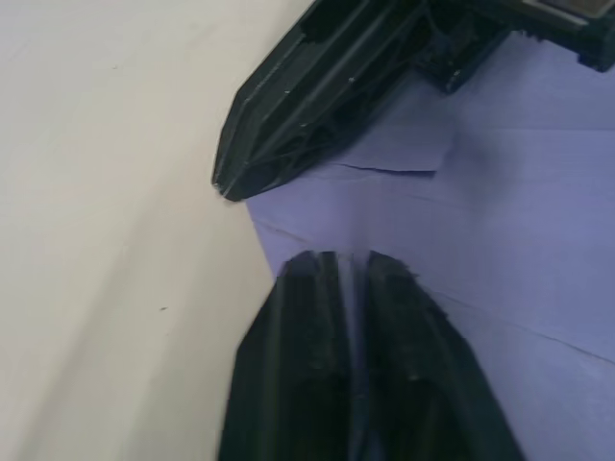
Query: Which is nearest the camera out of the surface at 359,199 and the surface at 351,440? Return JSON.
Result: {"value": "surface at 351,440"}
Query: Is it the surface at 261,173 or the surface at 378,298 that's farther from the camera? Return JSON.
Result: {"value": "surface at 261,173"}
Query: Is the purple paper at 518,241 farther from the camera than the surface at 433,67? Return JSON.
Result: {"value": false}
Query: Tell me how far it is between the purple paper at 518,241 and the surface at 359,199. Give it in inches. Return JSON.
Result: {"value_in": 1.6}
